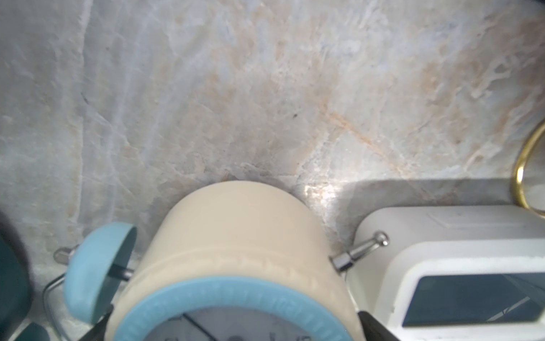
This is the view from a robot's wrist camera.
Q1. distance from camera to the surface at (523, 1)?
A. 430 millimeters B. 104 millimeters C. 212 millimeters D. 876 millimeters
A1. B. 104 millimeters

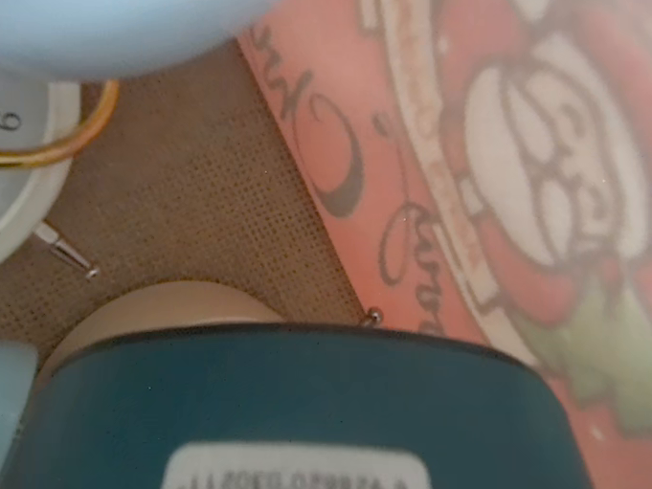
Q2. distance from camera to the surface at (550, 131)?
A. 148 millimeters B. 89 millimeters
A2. B. 89 millimeters

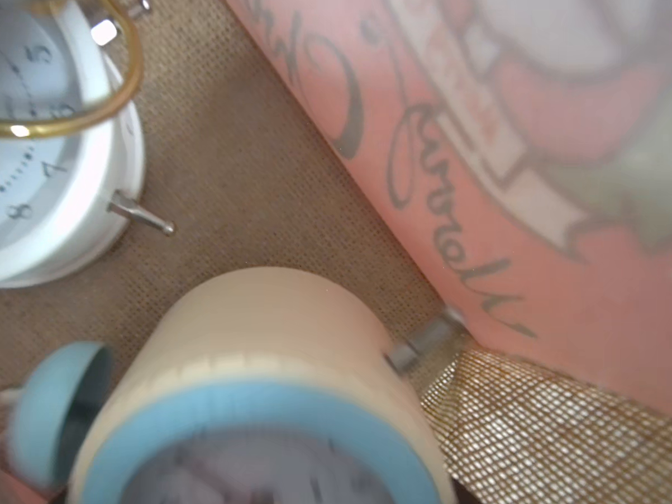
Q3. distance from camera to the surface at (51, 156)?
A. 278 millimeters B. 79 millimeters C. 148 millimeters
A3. B. 79 millimeters

